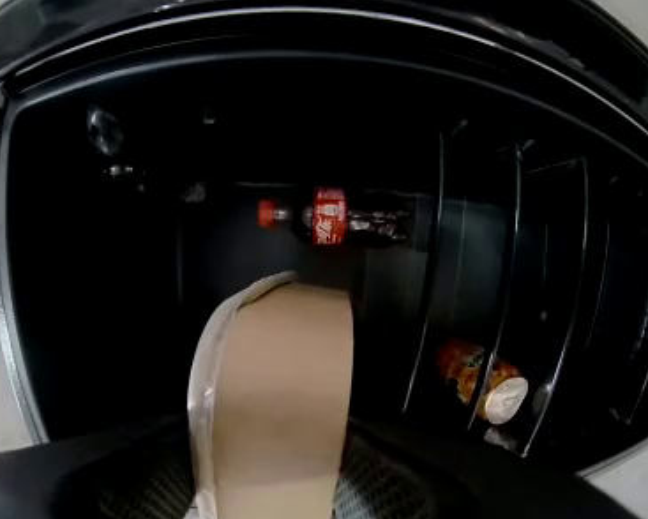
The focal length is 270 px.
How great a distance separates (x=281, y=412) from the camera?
7.3 cm

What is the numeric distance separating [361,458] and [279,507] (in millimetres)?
37

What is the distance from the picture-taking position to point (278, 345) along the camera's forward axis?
0.274 ft

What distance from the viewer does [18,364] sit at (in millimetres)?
129

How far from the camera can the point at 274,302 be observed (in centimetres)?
9.5

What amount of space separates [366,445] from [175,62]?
21.6 cm

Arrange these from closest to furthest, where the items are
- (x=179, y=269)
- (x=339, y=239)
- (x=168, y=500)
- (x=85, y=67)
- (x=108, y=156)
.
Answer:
(x=168, y=500) < (x=85, y=67) < (x=108, y=156) < (x=339, y=239) < (x=179, y=269)

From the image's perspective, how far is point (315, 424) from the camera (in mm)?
75

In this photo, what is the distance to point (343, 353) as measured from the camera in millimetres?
87

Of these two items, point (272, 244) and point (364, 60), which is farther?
point (272, 244)

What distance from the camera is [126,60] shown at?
0.123 m

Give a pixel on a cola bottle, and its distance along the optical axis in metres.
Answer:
(336,219), 0.281 metres

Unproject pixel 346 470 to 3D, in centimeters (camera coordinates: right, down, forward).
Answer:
(1.1, 7.3, 7.9)

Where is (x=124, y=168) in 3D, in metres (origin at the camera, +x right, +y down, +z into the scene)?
(-0.172, -0.087, 0.190)

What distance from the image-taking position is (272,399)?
0.074 metres

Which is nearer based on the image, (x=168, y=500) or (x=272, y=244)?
(x=168, y=500)

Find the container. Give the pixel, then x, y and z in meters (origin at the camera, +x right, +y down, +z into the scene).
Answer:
[274,396], at (-0.014, 0.042, 0.075)

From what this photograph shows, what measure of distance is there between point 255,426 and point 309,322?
0.130 feet

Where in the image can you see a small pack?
(481, 382)

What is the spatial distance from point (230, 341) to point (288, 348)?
0.064 ft
